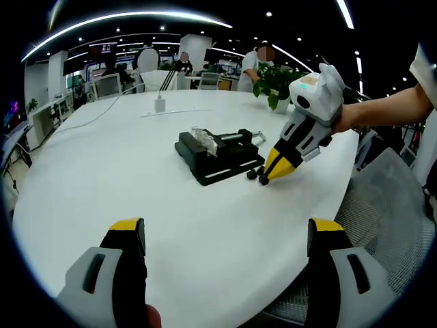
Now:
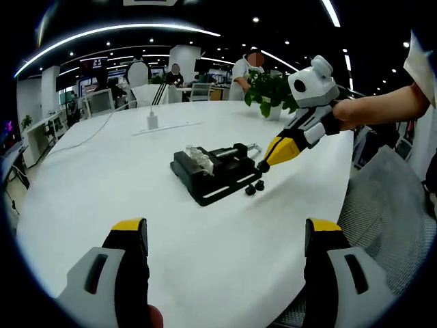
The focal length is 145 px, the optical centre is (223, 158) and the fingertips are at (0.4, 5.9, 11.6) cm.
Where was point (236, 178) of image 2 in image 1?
[239, 162]
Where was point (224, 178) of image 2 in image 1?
[227, 161]
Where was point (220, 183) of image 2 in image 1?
[222, 165]
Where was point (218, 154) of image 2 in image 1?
[222, 137]
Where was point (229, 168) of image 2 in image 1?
[233, 151]
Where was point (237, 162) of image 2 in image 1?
[241, 147]
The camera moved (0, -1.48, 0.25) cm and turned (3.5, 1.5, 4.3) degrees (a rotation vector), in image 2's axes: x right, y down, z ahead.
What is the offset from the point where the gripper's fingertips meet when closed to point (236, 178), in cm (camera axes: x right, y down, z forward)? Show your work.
In image 1: (239, 162)
Lens distortion: small
Without the rotation = (239, 162) rotated by (-3.5, -1.5, -4.3) degrees = (236, 170)
Shift in y = 170 - 178 = -8 px, too small to triangulate
Depth by eye ≈ 27.4 cm
Right of the camera = (x - centre x) * depth / focal length = (236 - 223) * 27.4 / 145 = 2.5 cm
Down from the camera = (y - centre y) * depth / focal length = (178 - 158) * 27.4 / 145 = 3.8 cm
From the fingertips = (right, down, depth) - fingertips = (2.5, 3.8, 27.4) - (0.4, 5.9, 11.6) = (2.1, -2.1, 15.8) cm
Would closing now pinch that exact spot? no
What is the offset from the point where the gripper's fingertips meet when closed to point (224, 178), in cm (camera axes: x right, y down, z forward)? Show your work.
In image 1: (227, 161)
Lens distortion: small
Without the rotation = (227, 161) rotated by (-3.5, -1.5, -4.3) degrees = (224, 170)
Shift in y = 170 - 178 = -8 px, too small to triangulate
Depth by eye ≈ 26.0 cm
Right of the camera = (x - centre x) * depth / focal length = (224 - 223) * 26.0 / 145 = 0.2 cm
Down from the camera = (y - centre y) * depth / focal length = (178 - 158) * 26.0 / 145 = 3.6 cm
From the fingertips = (right, down, depth) - fingertips = (0.2, 3.6, 26.0) - (0.4, 5.9, 11.6) = (-0.2, -2.3, 14.4) cm
Would closing now pinch that exact spot? no
